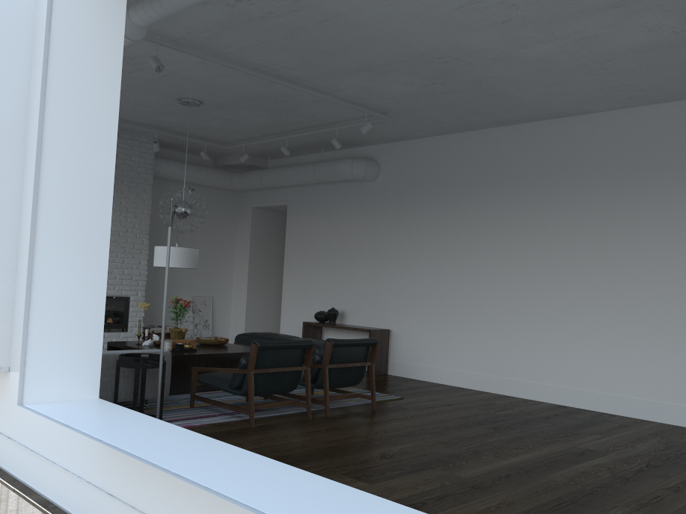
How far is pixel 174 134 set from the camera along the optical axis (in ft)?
30.8

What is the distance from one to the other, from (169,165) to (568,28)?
270 inches

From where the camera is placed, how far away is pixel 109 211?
3162mm

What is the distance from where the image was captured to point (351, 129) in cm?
868

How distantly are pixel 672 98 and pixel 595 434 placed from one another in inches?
134

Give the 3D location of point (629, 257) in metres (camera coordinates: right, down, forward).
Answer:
(2.98, 0.00, 6.87)

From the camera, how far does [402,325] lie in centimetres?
895

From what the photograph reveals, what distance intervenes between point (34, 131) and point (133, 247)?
5958 mm

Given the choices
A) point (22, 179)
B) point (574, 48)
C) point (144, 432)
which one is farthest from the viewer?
point (574, 48)

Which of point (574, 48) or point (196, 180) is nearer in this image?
point (574, 48)

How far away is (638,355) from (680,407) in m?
0.62

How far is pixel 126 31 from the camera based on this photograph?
4.38 m

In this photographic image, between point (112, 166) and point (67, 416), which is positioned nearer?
point (67, 416)

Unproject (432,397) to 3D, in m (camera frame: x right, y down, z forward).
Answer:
(0.99, 1.56, 7.35)

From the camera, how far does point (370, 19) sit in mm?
5072

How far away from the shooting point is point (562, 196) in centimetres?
744

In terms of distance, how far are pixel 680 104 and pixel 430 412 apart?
3.96 m

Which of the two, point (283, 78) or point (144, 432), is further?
point (283, 78)

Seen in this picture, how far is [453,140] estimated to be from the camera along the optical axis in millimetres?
8556

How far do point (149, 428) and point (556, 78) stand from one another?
510 centimetres

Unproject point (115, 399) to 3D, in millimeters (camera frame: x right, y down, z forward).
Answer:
(-1796, 1126, 5257)

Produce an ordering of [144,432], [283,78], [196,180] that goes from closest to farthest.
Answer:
1. [144,432]
2. [283,78]
3. [196,180]

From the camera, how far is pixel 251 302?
1151 centimetres
